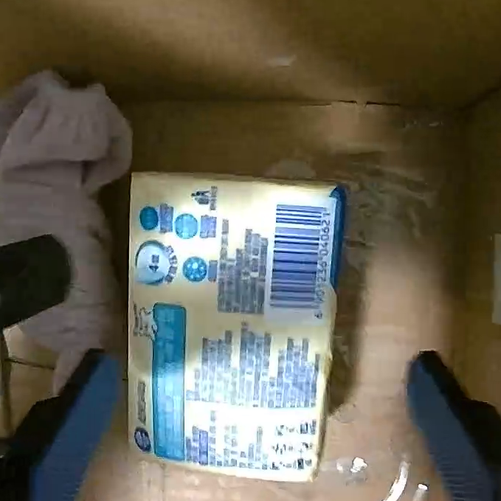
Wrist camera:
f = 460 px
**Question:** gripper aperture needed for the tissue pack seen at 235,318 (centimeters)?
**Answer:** Just about 5.8 cm.

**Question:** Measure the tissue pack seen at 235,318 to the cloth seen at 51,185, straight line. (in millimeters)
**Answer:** That's roughly 72 mm.

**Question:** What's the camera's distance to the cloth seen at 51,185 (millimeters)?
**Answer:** Somewhere near 134 mm.

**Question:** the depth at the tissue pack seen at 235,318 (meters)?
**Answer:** Close to 0.121 m.

